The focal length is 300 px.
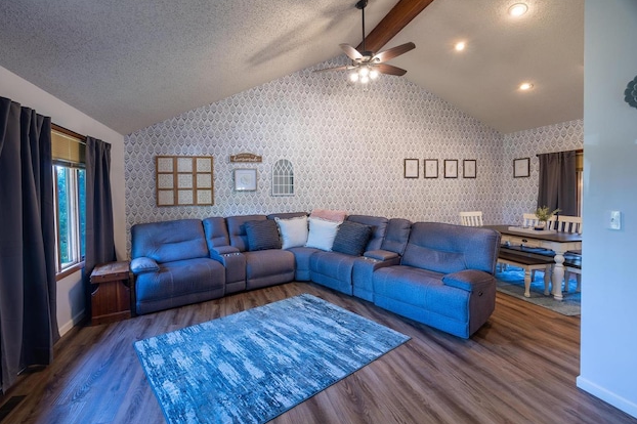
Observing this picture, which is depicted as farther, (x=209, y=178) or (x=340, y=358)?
(x=209, y=178)

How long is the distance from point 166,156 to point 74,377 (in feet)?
10.6

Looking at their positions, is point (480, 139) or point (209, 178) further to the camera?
point (480, 139)

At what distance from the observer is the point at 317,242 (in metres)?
4.72

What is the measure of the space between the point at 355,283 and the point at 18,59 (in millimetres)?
3587

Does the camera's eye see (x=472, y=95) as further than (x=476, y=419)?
Yes

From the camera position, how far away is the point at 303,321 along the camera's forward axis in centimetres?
312

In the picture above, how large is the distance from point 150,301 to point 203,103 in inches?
117

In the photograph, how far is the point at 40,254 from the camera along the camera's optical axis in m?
2.24

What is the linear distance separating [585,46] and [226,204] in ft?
14.9

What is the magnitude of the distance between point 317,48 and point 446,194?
156 inches

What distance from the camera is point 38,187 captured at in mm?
2323

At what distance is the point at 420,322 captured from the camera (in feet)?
9.99

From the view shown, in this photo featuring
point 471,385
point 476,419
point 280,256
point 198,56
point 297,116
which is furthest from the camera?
point 297,116

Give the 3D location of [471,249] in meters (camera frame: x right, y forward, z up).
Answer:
(1.59, 3.10, -0.39)

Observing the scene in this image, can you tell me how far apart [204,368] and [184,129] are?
368 cm

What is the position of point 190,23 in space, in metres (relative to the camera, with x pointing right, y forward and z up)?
(-0.99, 2.36, 1.48)

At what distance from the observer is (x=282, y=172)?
529 centimetres

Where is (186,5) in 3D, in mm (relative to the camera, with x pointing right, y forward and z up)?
(-927, 2134, 1456)

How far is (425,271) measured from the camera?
3.31 meters

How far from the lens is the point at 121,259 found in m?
4.32

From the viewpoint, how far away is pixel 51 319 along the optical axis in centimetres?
238

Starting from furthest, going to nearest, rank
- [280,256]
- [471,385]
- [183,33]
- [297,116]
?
[297,116], [280,256], [183,33], [471,385]
